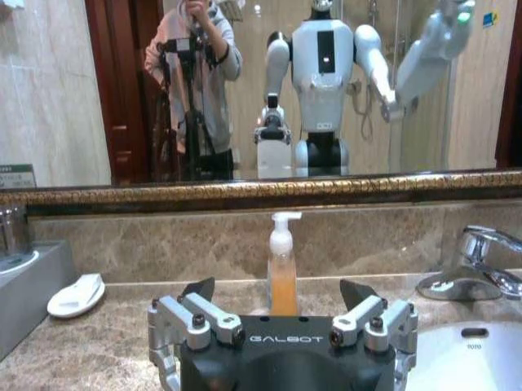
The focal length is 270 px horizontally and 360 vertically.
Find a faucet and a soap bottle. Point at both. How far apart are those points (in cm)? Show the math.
Faucet: pixel (470, 280), depth ≈ 47.1 cm
Soap bottle: pixel (281, 262), depth ≈ 46.2 cm
Offset in the image plane ≈ 33.8 cm
Depth offset = 47.1 − 46.2 = 0.9 cm
Straight-line distance = √(offset in the image plane² + depth offset²) = √(33.8² + 0.9²) = 33.8 cm
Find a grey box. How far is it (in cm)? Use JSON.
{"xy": [28, 288], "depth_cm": 47.5}
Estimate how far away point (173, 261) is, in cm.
57.8
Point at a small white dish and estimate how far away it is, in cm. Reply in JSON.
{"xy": [62, 311], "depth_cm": 49.3}
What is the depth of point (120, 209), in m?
0.56
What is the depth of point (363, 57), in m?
0.81
